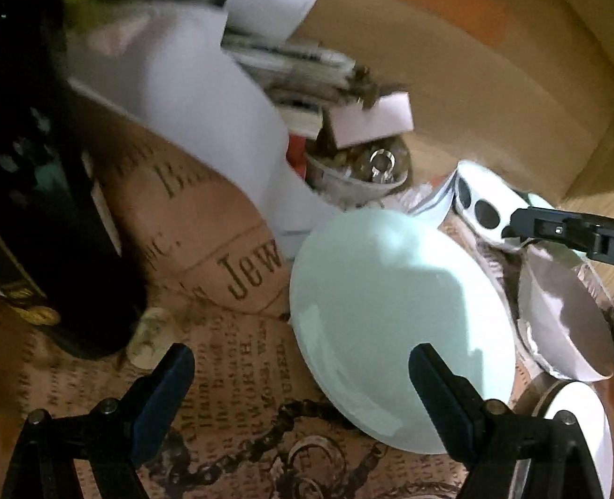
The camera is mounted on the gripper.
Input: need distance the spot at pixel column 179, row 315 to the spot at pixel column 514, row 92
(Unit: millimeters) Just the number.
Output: 411
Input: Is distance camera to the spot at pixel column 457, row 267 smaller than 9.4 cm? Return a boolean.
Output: false
